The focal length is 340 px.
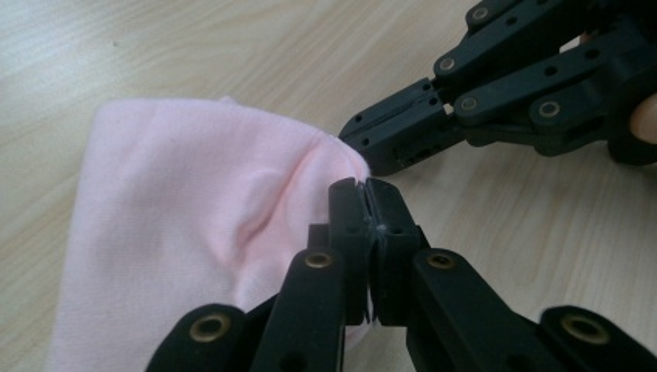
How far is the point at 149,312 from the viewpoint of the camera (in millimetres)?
82

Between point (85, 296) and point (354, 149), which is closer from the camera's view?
point (85, 296)

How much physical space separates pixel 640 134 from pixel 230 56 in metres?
0.166

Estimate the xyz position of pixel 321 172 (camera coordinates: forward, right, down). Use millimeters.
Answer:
(99, -2, -4)

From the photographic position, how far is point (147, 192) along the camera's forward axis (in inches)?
3.36

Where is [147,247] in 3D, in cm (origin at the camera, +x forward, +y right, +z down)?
(8.4, -4.6, 1.5)

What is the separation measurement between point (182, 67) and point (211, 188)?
0.099 metres

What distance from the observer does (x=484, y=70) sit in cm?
12.0

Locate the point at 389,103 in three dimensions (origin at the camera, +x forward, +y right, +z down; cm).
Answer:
(12.8, 2.3, -3.2)

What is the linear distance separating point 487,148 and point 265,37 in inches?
5.09

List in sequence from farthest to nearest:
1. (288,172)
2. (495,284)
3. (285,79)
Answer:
1. (285,79)
2. (495,284)
3. (288,172)

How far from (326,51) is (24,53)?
0.460ft

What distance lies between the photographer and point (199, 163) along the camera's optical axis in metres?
0.090

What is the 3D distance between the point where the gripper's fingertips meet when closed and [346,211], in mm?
30

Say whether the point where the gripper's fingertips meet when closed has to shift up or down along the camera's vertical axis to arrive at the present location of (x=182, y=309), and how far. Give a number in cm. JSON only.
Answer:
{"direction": "down", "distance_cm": 2.3}

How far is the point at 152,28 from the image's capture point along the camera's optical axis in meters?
0.171

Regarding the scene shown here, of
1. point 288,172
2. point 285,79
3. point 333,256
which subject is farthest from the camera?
point 285,79

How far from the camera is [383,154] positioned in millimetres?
127

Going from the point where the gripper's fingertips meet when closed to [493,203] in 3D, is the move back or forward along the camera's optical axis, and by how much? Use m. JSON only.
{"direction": "forward", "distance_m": 0.037}

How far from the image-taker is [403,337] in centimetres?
11.5

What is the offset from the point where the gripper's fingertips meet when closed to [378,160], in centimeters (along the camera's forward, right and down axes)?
(1.7, 1.0, -1.7)

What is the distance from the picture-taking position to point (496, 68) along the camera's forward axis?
12.0cm

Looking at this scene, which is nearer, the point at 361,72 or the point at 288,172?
the point at 288,172

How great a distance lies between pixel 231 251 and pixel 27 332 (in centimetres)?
6.9

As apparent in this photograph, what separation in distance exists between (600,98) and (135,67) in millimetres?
180

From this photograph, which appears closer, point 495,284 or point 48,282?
point 48,282

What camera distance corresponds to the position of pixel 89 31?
0.535 ft
